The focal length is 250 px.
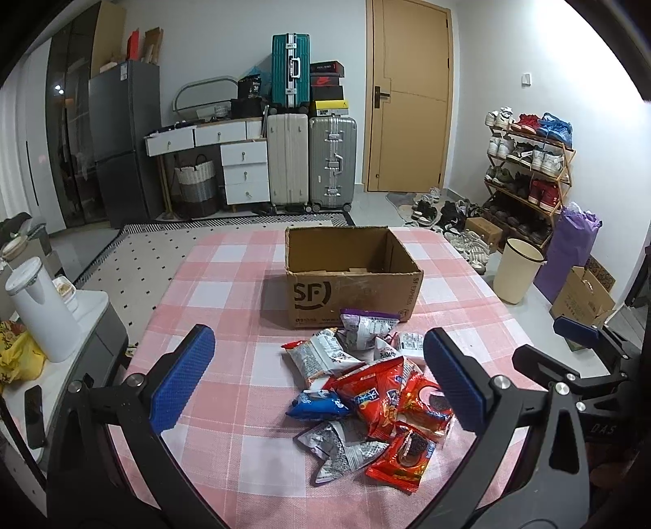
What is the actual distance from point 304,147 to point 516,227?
2.16 meters

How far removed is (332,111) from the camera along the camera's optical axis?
89.24 inches

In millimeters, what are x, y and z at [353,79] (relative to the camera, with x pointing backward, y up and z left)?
(-2639, 2298, -432)

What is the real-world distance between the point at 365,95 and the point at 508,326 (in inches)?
127.64

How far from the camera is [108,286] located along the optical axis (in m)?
1.43

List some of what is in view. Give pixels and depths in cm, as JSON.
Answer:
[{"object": "cardboard box", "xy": [352, 281], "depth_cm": 45.3}]

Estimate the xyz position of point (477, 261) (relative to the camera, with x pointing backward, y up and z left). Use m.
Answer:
(-1.734, -0.031, -1.260)

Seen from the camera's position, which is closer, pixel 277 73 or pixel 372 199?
pixel 277 73

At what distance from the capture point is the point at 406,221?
2440 millimetres

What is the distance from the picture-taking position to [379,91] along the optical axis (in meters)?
2.76

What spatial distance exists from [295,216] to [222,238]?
161.0 centimetres

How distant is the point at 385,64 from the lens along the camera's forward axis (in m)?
2.54

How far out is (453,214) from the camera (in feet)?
7.79

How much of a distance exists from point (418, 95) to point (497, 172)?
1672mm

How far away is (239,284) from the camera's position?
2.057 ft

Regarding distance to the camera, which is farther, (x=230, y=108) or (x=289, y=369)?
(x=230, y=108)

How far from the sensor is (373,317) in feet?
1.39

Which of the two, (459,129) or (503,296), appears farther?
(459,129)
